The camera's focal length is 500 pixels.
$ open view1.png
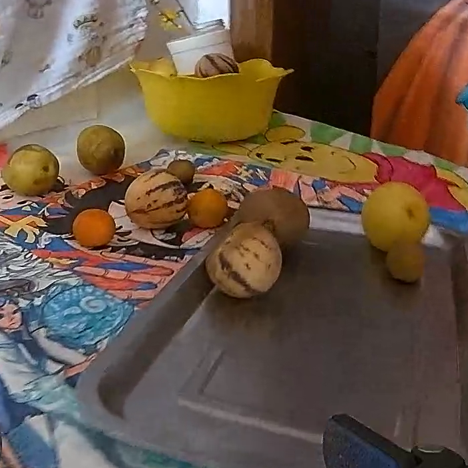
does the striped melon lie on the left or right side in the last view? Left.
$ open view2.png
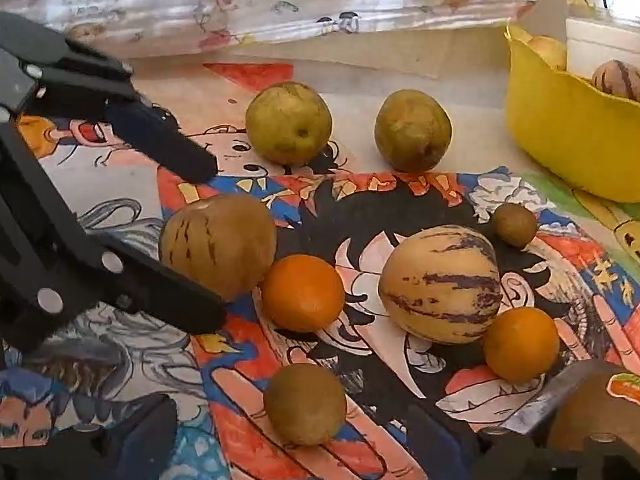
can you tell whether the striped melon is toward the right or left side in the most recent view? Right.
